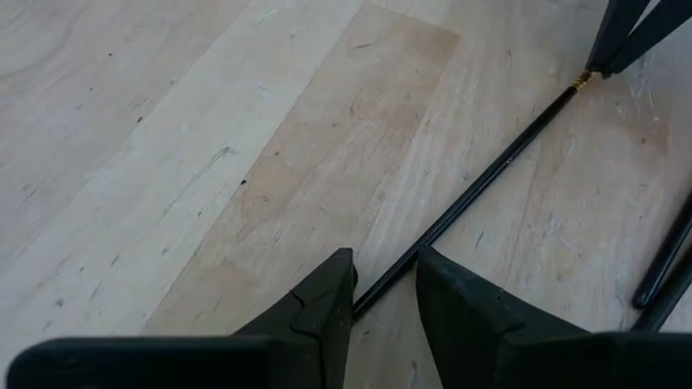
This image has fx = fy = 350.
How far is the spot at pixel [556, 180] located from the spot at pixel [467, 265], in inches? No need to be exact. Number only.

2

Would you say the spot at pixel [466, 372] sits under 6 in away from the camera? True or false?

True

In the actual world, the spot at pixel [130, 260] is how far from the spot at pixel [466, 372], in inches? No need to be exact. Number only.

4

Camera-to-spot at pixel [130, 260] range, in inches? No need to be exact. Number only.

4

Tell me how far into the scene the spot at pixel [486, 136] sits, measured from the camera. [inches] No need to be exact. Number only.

5

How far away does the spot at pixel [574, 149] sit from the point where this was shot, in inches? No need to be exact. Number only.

5

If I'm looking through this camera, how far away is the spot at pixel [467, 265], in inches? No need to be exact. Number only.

4

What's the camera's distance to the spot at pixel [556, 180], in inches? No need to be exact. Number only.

5

